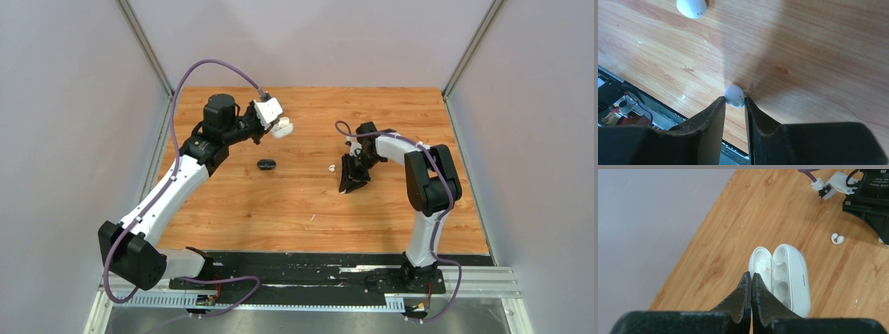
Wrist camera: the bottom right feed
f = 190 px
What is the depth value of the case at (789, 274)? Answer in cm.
About 13.7 cm.
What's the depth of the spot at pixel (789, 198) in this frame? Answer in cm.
About 51.4 cm.
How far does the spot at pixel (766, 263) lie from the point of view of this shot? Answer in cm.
About 15.0 cm.
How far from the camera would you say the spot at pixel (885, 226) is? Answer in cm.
About 33.2 cm.
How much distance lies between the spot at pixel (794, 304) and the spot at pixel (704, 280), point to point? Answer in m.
About 0.442 m.
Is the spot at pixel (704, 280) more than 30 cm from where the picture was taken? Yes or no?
Yes.
